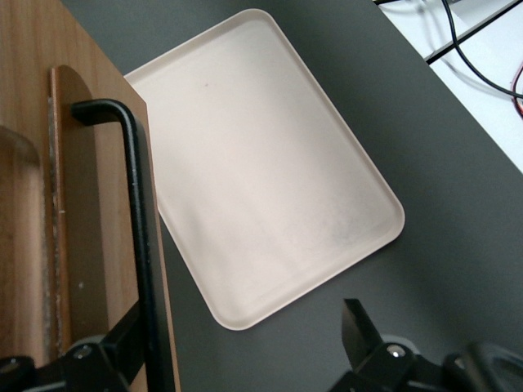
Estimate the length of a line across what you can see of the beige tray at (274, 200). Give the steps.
Real size ≈ 38.1 cm
Edge pixels: (178, 46), (320, 283)
Size in the image = √((320 − 178)² + (283 − 46)²) = 276 px
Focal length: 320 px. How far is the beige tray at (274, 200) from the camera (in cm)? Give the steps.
Depth = focal length × real size / size in the image = 320 × 38.1 / 276 = 44.2 cm
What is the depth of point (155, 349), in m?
0.120
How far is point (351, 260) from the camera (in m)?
0.392
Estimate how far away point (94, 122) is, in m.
0.161
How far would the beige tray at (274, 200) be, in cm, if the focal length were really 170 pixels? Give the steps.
Depth = focal length × real size / size in the image = 170 × 38.1 / 276 = 23.5 cm
